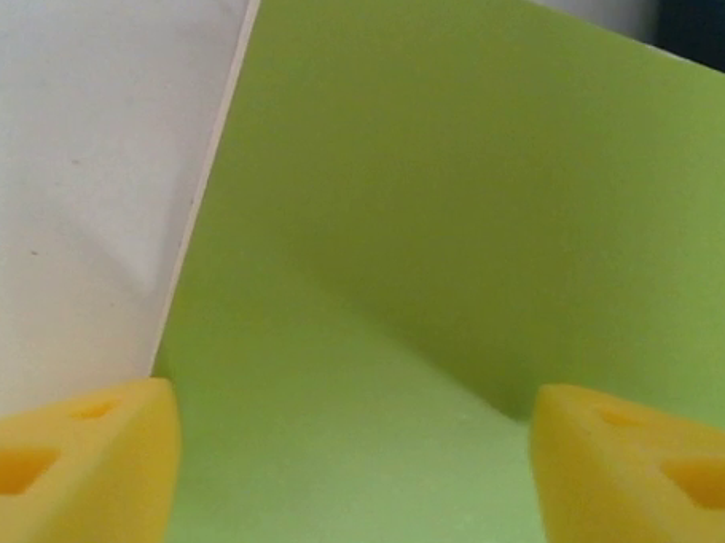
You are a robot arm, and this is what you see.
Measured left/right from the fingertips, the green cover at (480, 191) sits 0.7 in right.
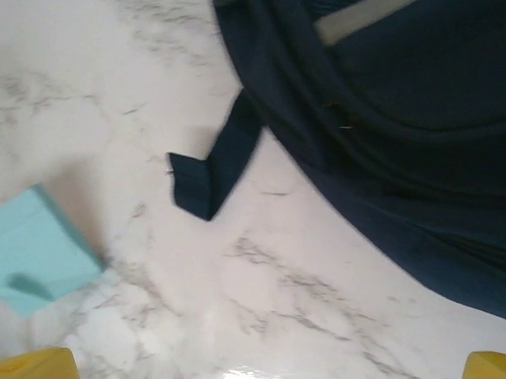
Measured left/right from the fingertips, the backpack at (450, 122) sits 2.2 in right.
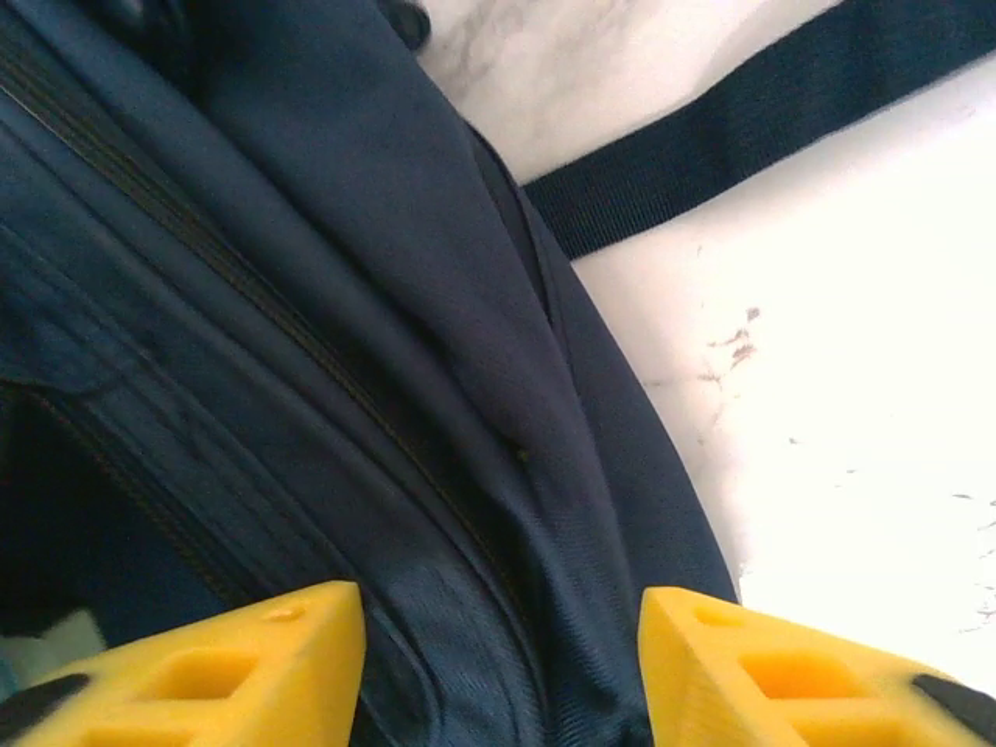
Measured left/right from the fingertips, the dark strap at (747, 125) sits 2.3 in right.
